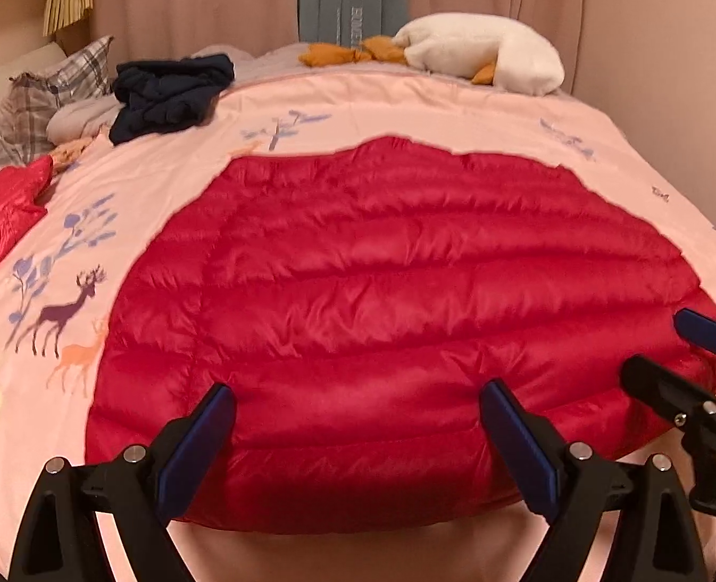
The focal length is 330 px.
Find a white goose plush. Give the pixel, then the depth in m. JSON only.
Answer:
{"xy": [485, 50], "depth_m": 0.627}

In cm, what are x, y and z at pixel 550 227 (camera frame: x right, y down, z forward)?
(10.3, -3.4, 15.1)

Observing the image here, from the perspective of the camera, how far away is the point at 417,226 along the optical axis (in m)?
0.148

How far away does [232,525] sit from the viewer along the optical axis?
94 mm

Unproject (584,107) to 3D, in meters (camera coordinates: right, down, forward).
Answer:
(0.613, -0.500, 0.625)

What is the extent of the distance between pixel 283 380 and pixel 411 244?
0.078m

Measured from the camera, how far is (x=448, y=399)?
10.6 cm

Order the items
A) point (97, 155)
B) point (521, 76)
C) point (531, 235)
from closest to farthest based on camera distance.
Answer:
point (531, 235)
point (97, 155)
point (521, 76)

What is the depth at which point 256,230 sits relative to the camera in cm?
16.2

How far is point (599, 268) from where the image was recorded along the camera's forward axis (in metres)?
0.137

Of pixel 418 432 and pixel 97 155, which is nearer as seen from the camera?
pixel 418 432

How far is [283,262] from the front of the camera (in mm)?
142

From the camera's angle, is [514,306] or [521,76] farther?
[521,76]

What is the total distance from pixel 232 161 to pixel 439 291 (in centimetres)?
23.3

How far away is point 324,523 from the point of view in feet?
0.307

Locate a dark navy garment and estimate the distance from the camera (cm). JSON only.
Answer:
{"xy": [172, 93], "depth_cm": 51.9}

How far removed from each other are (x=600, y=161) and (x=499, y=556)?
67.8 cm

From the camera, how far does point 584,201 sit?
183 millimetres

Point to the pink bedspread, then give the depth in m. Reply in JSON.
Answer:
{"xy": [469, 114], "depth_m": 0.594}

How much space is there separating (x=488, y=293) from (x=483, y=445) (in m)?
0.059
